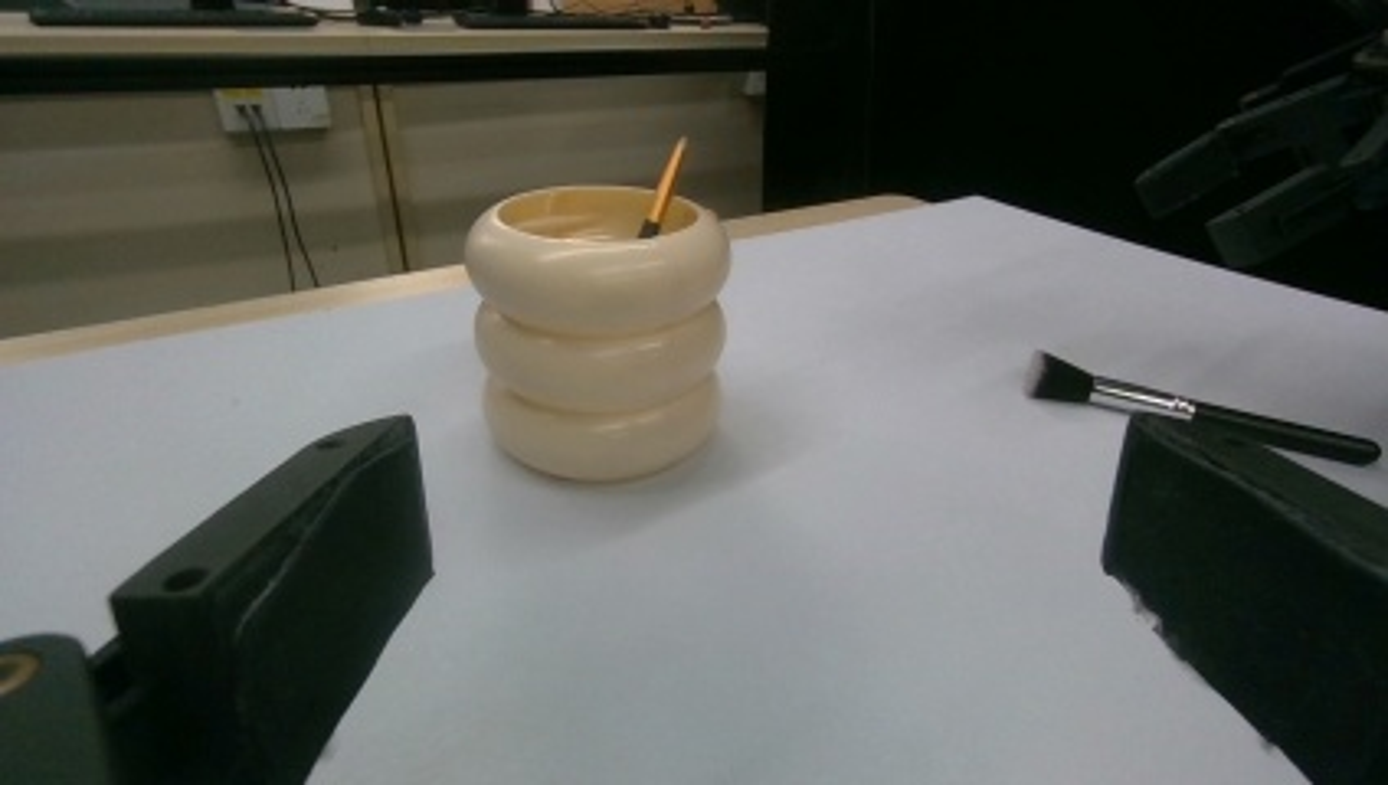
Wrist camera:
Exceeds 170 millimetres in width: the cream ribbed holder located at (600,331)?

no

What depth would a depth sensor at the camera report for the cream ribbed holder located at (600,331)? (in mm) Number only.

251

